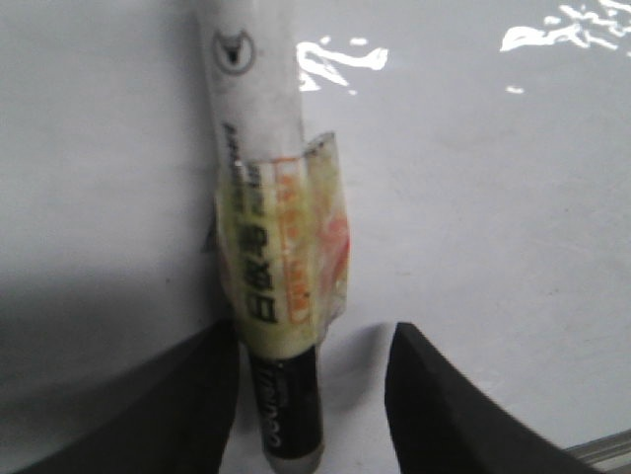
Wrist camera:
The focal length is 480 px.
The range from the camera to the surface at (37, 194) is 10 cm.
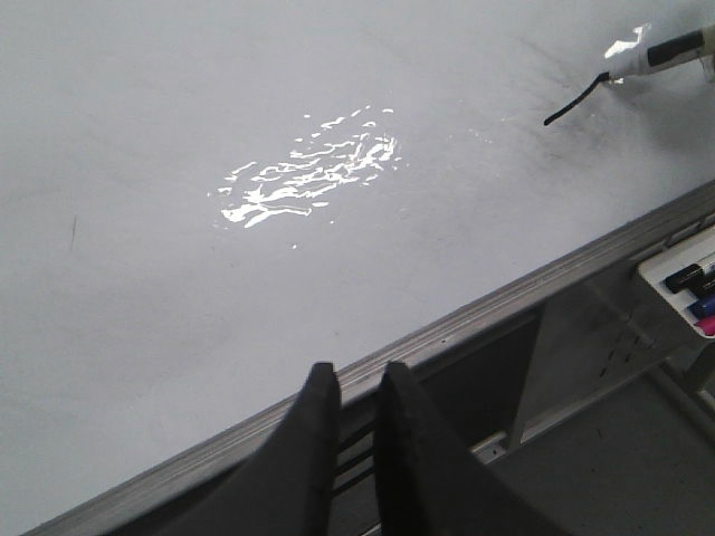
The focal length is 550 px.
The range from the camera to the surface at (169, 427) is 28 cm.
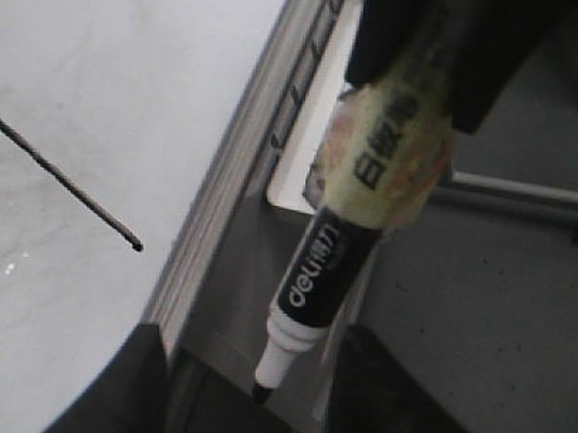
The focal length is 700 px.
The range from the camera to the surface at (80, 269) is 27 cm.
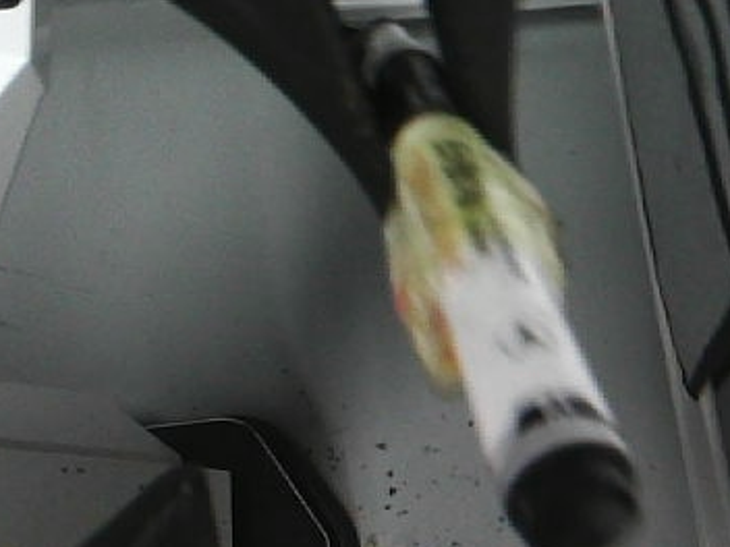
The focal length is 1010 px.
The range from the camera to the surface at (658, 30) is 60 cm.
